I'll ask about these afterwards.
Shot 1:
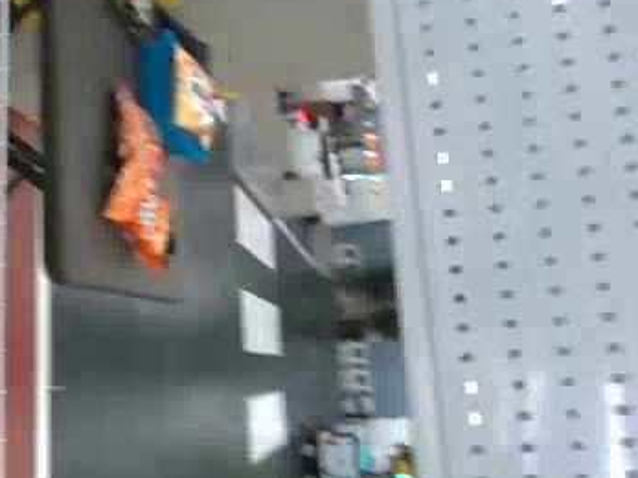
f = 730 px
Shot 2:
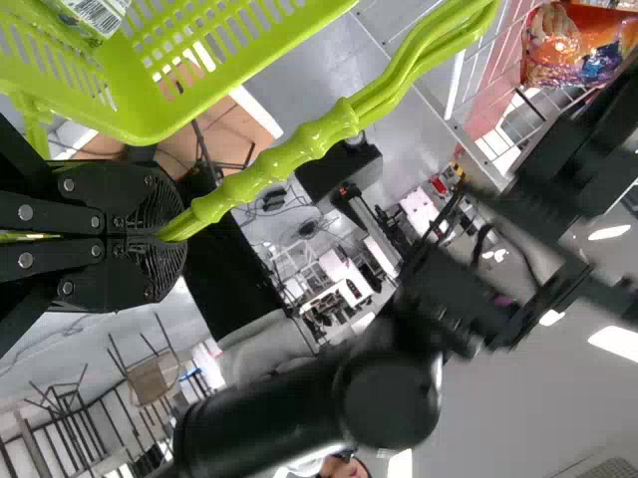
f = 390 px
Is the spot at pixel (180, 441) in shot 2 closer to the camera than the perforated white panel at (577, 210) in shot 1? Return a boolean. true
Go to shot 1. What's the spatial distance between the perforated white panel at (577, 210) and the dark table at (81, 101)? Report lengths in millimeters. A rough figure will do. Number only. 1048
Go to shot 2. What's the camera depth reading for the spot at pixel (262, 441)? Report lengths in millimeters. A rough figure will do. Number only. 326
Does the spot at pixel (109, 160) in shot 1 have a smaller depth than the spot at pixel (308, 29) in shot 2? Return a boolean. false
